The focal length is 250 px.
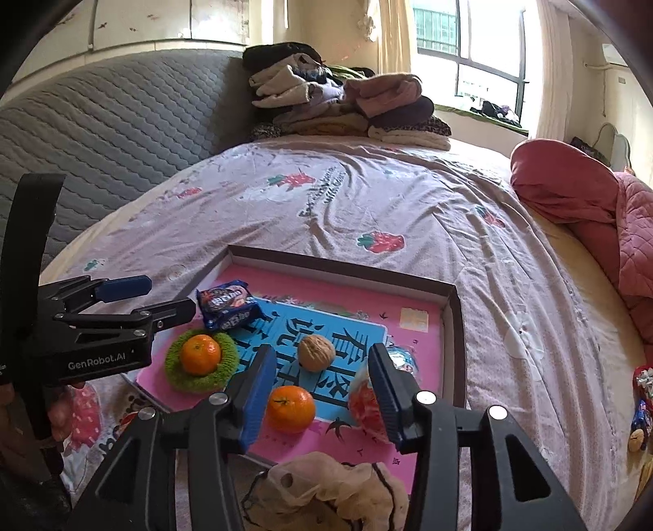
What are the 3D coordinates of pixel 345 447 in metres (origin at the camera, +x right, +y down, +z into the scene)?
(0.017, 0.124, 0.164)

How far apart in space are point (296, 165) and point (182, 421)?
2.197ft

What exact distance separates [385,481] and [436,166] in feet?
2.469

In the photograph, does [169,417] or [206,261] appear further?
[206,261]

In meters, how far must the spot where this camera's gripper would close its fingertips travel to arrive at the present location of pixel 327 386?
0.093

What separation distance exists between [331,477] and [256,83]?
1487 mm

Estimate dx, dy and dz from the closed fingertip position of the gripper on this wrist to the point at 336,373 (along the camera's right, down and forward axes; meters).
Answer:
(0.010, 0.042, 0.087)

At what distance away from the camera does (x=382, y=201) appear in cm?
46.2

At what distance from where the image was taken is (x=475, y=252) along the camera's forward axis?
0.347m

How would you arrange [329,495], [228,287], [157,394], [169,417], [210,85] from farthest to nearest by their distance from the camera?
[210,85]
[228,287]
[157,394]
[329,495]
[169,417]

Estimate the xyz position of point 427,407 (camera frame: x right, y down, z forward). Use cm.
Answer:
(3.4, 3.9, 6.9)

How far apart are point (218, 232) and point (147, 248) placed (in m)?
0.148

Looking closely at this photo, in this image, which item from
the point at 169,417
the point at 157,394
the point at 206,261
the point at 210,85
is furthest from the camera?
the point at 210,85

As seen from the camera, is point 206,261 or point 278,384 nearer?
point 278,384

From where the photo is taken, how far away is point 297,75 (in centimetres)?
88.9

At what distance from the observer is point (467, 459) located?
0.471 ft

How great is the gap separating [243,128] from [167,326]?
1240 millimetres

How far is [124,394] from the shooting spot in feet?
0.611

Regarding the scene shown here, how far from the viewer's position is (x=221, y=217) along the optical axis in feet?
1.418

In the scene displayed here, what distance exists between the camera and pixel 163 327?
139 mm

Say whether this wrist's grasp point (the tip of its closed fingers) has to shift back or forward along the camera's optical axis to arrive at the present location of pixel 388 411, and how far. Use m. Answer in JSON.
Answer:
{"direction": "back", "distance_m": 0.049}

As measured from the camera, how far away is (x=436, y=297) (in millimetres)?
269

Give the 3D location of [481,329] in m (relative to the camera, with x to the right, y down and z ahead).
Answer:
(0.181, 0.050, 0.245)

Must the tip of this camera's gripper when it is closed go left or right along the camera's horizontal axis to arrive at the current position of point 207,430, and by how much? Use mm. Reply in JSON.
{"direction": "left", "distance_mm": 36}

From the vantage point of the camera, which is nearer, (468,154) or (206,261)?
(206,261)

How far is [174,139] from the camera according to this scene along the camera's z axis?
0.703 m

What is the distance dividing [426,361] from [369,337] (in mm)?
63
